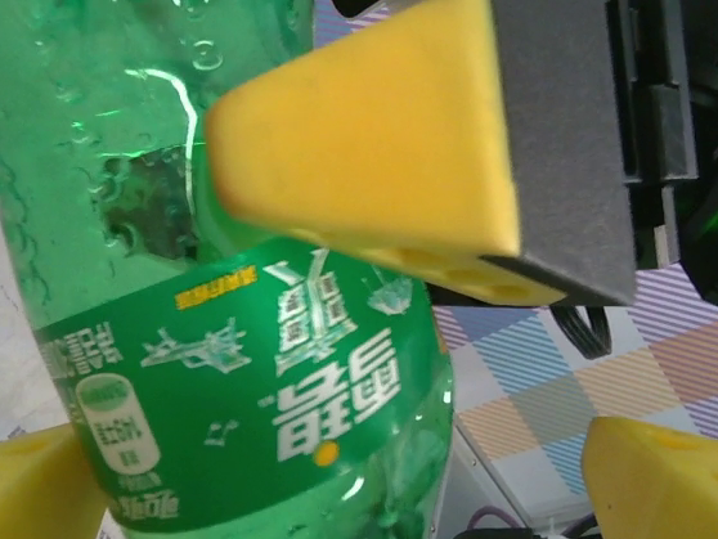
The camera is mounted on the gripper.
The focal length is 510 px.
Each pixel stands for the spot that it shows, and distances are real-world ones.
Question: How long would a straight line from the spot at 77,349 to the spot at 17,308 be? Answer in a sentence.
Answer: The 3D distance between the spot at 77,349 and the spot at 17,308 comes to 28.5 centimeters.

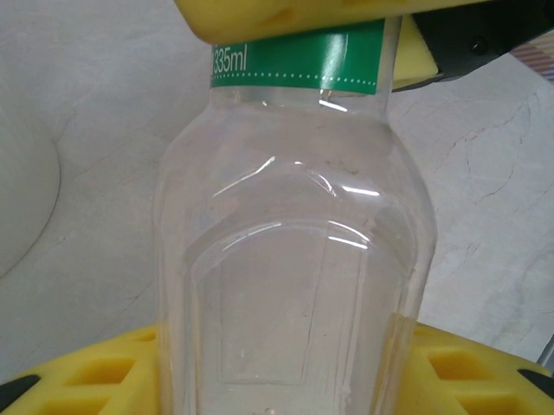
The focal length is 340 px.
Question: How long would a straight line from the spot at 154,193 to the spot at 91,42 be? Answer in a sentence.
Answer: The 3D distance between the spot at 154,193 and the spot at 91,42 comes to 21.4 centimeters.

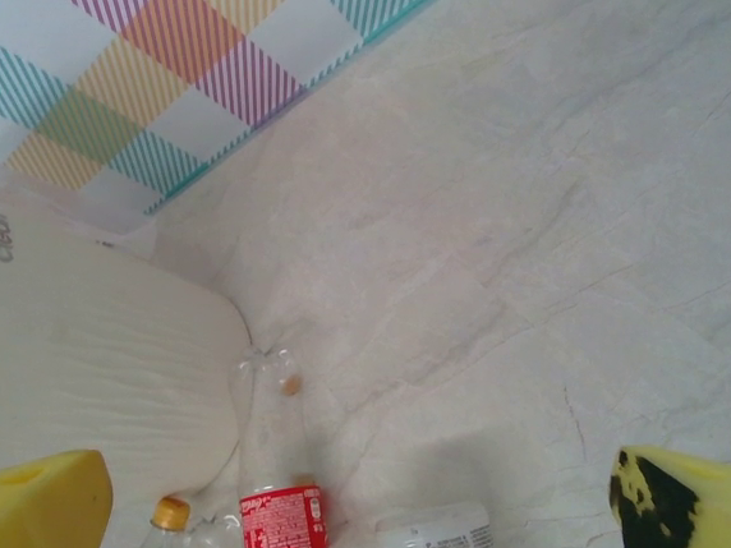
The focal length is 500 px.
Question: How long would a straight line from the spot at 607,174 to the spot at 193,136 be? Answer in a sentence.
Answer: The 3D distance between the spot at 607,174 and the spot at 193,136 comes to 47.6 centimeters.

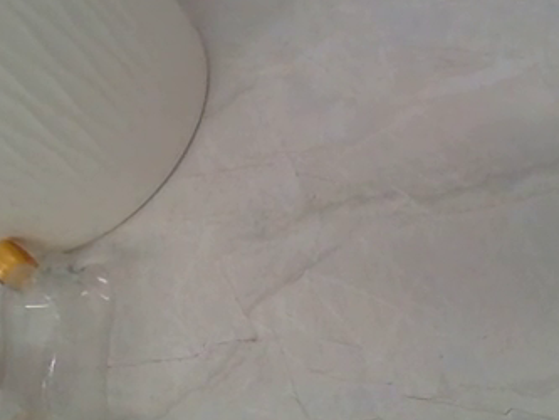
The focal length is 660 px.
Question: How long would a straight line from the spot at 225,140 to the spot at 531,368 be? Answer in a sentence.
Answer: The 3D distance between the spot at 225,140 and the spot at 531,368 comes to 23.5 centimeters.

